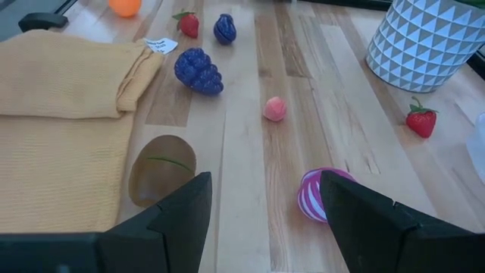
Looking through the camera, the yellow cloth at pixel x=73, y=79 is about 11.0in away.
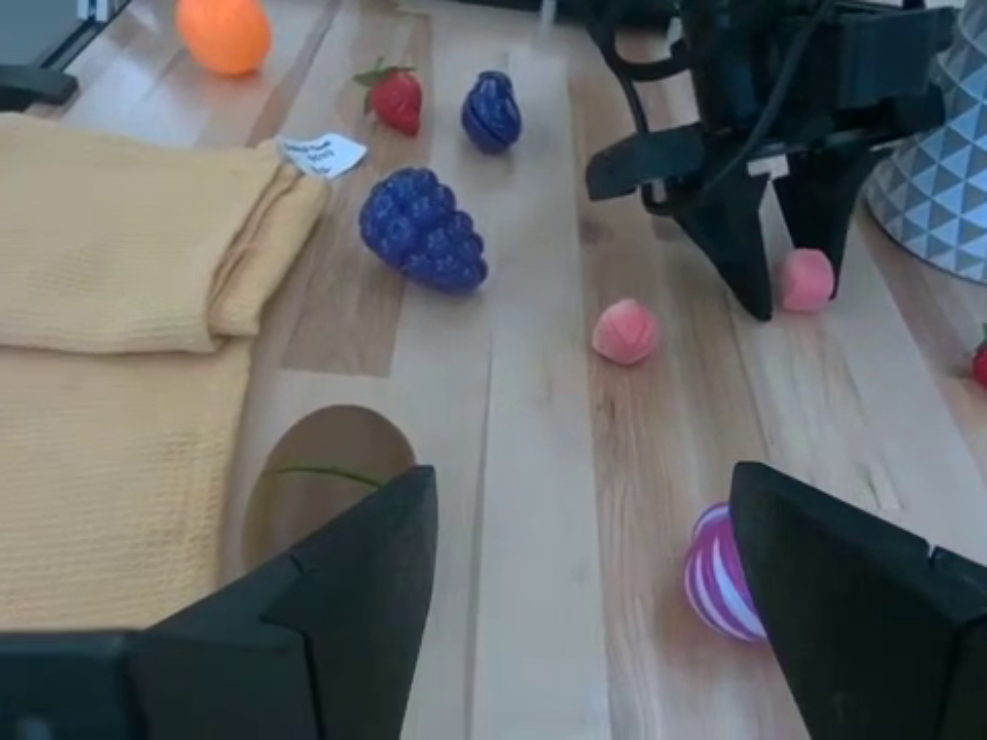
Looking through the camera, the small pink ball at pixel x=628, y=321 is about 11.6in away.
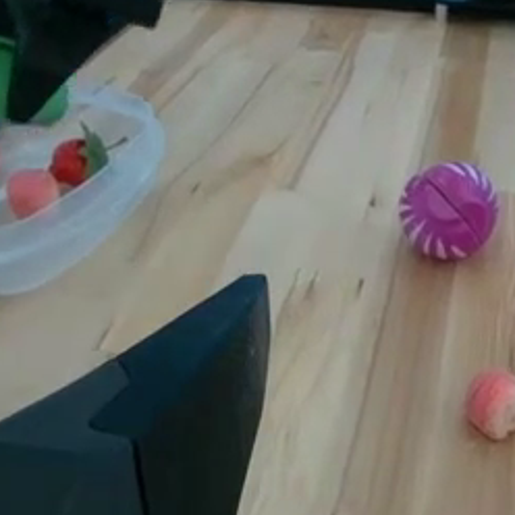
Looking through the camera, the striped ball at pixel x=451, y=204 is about 14.5in away.
